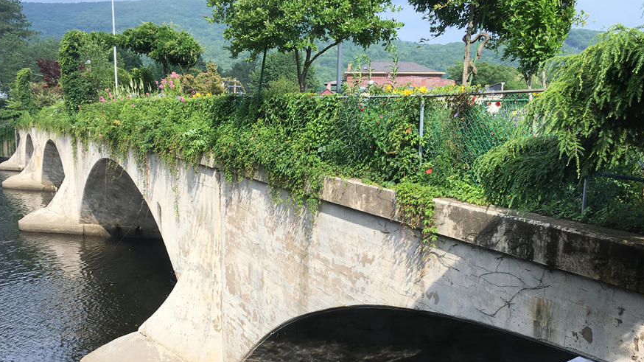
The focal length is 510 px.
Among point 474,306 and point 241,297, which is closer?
point 474,306

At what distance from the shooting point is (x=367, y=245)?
18.2ft

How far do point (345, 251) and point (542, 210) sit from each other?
249cm

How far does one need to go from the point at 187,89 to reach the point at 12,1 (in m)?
58.1

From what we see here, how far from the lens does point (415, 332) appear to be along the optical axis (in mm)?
7647

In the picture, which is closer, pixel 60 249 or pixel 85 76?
pixel 60 249

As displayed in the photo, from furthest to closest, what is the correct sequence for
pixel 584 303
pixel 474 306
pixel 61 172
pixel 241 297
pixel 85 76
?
pixel 61 172, pixel 85 76, pixel 241 297, pixel 474 306, pixel 584 303

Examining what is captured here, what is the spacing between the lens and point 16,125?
135 ft

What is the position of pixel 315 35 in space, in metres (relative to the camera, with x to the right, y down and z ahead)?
(-0.11, -2.27, 8.09)

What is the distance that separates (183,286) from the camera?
10.4 metres

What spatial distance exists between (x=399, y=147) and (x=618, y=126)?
8.58 ft

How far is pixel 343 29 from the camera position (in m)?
8.23

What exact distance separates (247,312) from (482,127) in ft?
17.3

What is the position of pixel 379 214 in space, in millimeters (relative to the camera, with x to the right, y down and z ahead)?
(581, 342, 5193)

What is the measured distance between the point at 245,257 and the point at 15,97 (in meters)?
50.1

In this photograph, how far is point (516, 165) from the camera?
3.56 meters

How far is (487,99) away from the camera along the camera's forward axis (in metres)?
4.73

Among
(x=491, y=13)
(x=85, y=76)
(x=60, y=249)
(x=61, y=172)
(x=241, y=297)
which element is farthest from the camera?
(x=61, y=172)

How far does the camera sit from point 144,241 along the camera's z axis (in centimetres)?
2007

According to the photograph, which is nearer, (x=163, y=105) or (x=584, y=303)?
(x=584, y=303)

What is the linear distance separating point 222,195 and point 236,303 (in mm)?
1897

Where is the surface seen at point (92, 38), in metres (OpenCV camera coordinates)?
(-11.66, -7.22, 26.02)

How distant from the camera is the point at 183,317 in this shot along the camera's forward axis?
9.98 meters
